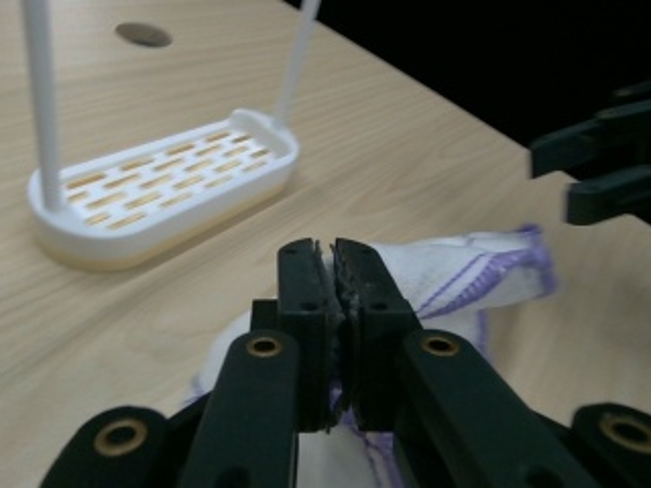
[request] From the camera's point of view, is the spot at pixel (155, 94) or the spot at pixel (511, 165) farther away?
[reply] That's the spot at pixel (511, 165).
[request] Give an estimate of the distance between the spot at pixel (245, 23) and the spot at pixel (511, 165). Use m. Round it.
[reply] That's roughly 0.32 m.
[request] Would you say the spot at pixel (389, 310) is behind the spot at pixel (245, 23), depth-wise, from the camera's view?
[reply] No.
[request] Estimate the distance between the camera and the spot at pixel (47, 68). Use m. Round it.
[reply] Close to 0.14 m.
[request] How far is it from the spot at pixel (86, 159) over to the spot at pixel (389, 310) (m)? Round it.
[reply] Roughly 0.24 m in a straight line.
